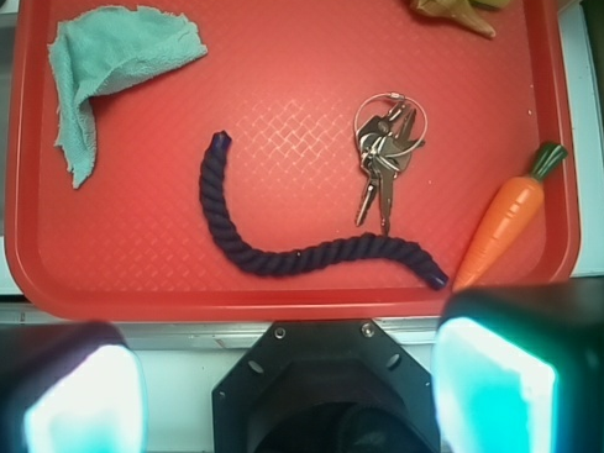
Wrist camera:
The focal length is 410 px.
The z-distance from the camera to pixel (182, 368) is 0.298 meters.
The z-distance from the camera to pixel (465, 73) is 0.311 meters.
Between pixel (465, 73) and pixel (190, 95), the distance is 0.213 meters.
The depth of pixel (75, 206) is 0.296 meters.
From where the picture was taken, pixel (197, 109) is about 0.302 meters away.
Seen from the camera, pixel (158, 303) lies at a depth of 0.289 meters.
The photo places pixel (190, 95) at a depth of 0.303 meters.
